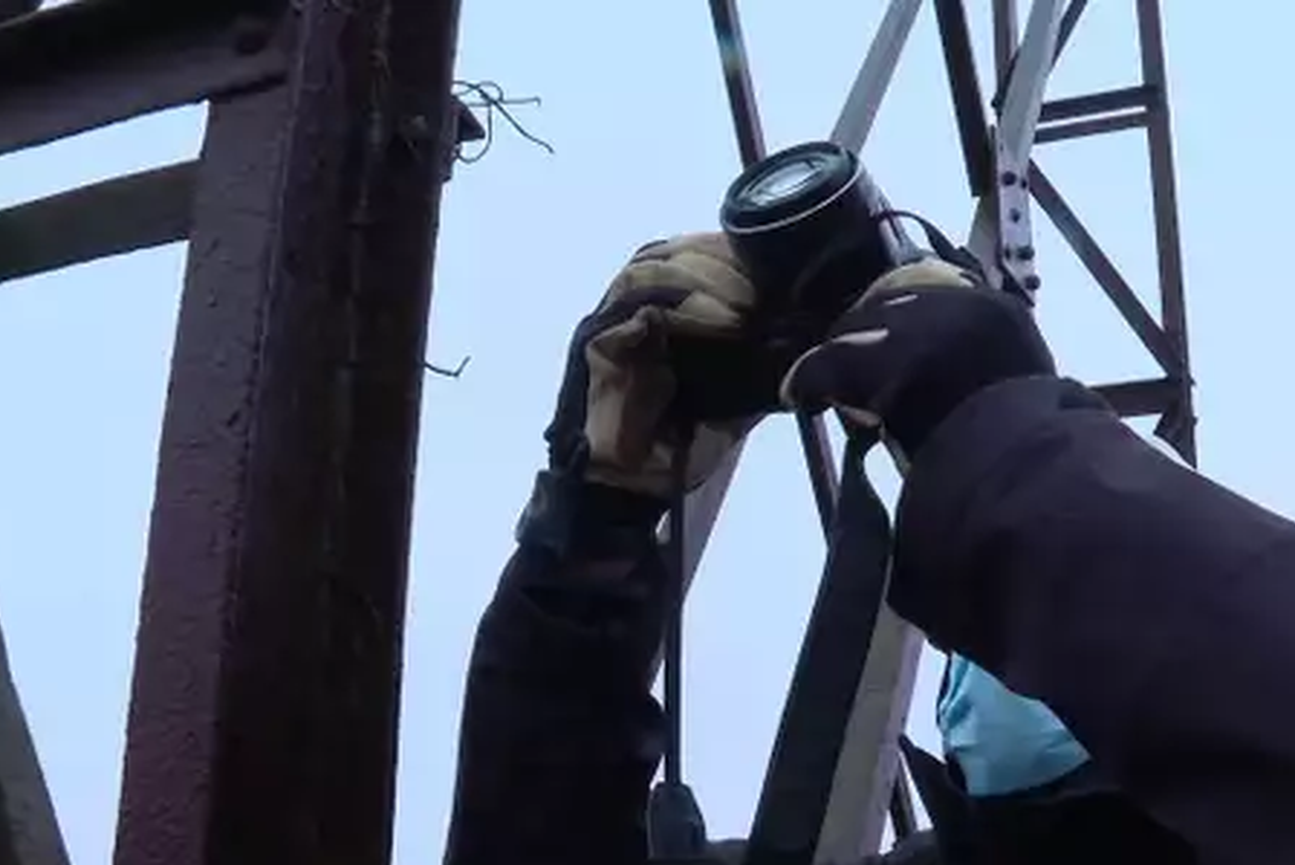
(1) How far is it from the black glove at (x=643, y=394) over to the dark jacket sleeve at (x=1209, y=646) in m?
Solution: Somewhere around 0.52 m.
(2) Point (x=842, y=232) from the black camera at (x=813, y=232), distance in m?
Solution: I get 0.02 m.
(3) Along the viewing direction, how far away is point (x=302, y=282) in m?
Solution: Roughly 1.65 m.
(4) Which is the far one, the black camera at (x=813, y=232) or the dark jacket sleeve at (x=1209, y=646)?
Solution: The black camera is more distant.
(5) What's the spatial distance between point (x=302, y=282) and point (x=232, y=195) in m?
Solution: 0.09 m
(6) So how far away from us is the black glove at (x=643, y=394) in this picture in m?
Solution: The camera is 1.78 m from the black glove at (x=643, y=394).
